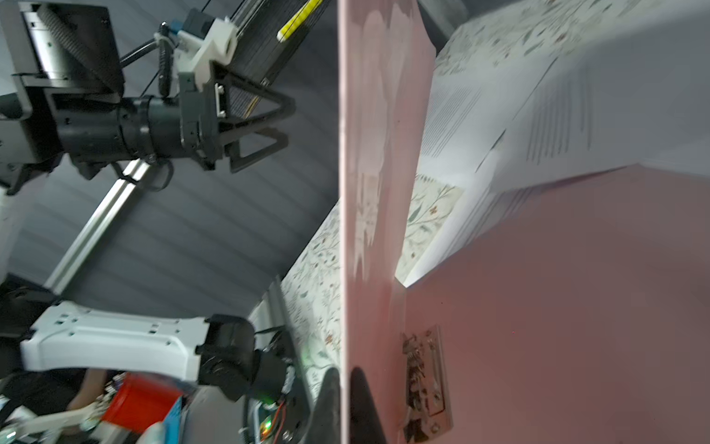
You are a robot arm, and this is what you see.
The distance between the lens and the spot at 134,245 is 0.654 m.
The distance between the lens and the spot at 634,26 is 0.348 m.
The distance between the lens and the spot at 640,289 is 0.232 m.
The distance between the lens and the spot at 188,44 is 0.298 m.
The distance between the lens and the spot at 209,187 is 0.675 m.
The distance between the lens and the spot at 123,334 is 0.393 m.
